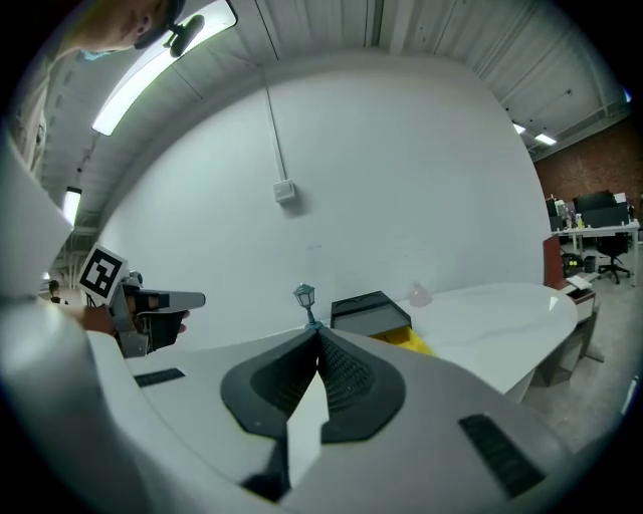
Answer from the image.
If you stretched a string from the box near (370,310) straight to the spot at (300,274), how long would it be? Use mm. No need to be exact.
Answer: 324 mm
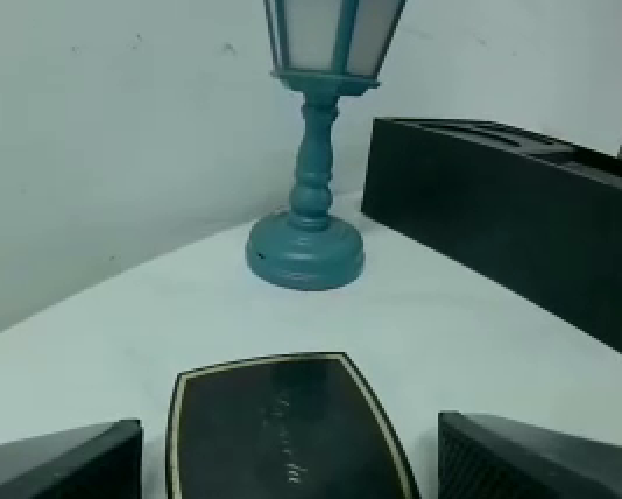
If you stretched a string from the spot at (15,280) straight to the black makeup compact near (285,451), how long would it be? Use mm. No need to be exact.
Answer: 213 mm
